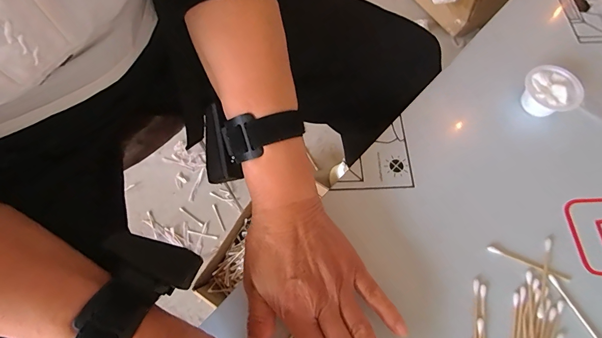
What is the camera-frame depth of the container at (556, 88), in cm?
36.5
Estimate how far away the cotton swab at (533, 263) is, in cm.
30.5
